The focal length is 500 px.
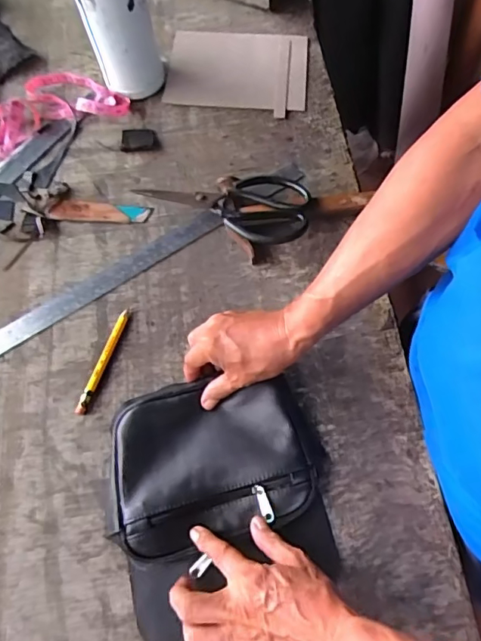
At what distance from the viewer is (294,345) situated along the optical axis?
455mm

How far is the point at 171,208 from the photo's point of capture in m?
0.640

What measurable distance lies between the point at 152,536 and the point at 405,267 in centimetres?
33.4

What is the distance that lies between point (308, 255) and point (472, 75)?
145.7cm

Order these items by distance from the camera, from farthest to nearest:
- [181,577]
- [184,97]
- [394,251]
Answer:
[184,97], [181,577], [394,251]

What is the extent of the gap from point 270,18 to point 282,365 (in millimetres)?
613

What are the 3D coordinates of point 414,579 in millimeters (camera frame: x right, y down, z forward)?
(163, 238, 469)

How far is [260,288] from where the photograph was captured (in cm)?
59.3

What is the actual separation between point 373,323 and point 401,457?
14.6 centimetres

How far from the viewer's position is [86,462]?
1.734 ft

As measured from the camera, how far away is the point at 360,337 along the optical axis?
0.557m

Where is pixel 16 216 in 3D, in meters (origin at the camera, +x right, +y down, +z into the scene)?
(-0.283, -0.135, 0.651)

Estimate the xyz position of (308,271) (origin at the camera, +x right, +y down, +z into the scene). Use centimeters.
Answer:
(8.5, -6.1, 59.8)

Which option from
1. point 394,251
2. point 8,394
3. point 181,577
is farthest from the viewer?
point 8,394

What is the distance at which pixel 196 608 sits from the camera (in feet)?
1.370

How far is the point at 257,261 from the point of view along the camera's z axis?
60.5cm

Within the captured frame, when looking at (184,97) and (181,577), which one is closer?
(181,577)

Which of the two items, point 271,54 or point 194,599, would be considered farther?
point 271,54

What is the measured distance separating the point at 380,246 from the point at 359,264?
23 millimetres

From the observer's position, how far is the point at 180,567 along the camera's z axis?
0.478m

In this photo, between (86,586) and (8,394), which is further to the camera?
(8,394)

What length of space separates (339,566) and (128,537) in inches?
7.77

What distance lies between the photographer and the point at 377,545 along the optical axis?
48.1cm
